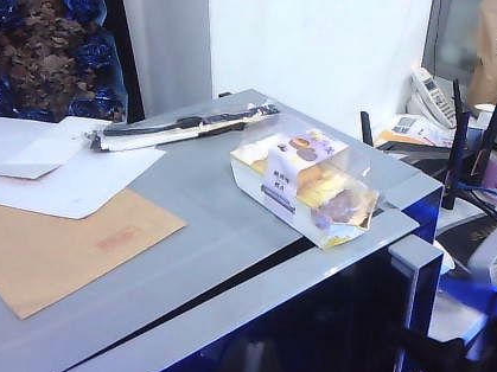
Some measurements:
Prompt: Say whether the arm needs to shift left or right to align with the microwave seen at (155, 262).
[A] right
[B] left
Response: B

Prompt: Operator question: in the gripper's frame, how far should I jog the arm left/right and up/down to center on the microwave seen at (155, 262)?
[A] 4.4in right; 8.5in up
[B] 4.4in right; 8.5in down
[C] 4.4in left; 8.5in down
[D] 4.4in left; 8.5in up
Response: C

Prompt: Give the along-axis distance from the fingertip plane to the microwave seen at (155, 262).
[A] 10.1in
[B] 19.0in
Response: A

